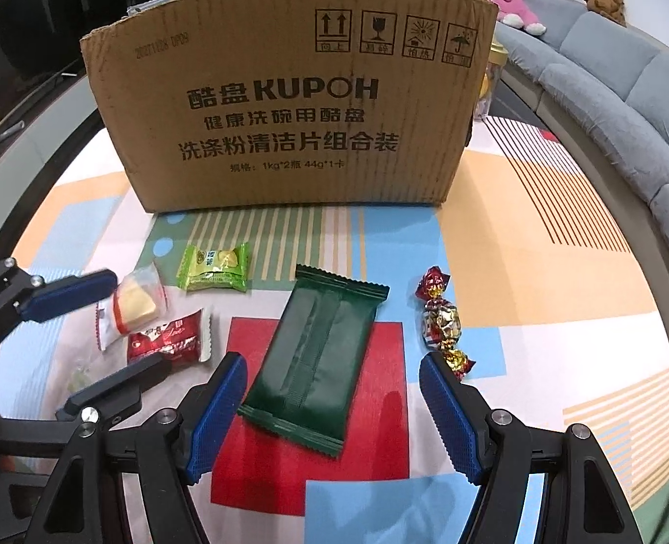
So how far away from us is the brown cardboard box seen at (x=289, y=98) in this picture? (Unit: centimeters) No need to be exact.
14 cm.
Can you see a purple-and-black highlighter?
No.
the light green packet further than 40 cm from cam
No.
In this picture, how far from the camera is the foil-wrapped candy? (Unit: centimeters) No need to be exact.
15 cm.
Point to the red packet, then give the depth in centimeters.
(x=167, y=339), 14 cm
